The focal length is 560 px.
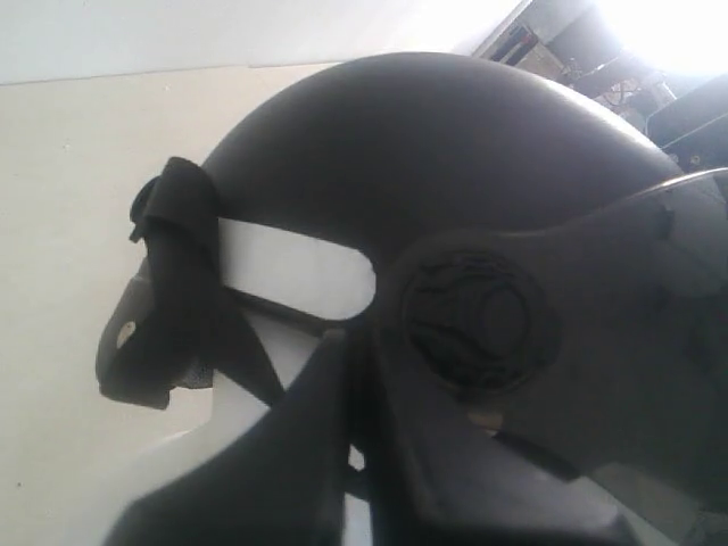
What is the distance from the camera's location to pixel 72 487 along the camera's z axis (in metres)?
0.374

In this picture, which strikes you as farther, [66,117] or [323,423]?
[66,117]

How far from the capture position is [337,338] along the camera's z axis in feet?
0.360

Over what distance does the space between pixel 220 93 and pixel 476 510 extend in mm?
818

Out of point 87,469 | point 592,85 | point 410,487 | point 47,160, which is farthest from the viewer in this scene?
point 592,85

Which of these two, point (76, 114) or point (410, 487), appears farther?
point (76, 114)

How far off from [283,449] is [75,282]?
0.464 m

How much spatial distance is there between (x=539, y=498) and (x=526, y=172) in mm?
92

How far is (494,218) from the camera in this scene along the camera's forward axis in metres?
0.133

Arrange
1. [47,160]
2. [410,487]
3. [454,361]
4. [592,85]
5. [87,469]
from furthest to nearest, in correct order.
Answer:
[592,85]
[47,160]
[87,469]
[454,361]
[410,487]

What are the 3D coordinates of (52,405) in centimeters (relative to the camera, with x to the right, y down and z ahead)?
(-21.9, 11.2, 39.9)

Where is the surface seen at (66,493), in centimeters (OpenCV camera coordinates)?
(-19.3, 16.0, 36.9)

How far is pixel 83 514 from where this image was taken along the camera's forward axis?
1.201ft

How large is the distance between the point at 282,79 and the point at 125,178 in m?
0.452

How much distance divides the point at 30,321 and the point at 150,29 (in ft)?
1.224

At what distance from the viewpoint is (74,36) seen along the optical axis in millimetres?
567

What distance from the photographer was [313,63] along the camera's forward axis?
1076 mm

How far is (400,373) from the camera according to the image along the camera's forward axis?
95 mm

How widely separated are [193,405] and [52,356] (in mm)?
113

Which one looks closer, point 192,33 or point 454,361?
point 454,361

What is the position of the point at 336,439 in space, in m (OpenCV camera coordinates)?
(-0.004, 0.026, 0.075)

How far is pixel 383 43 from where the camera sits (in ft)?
4.250

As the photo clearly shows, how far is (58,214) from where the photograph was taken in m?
0.505
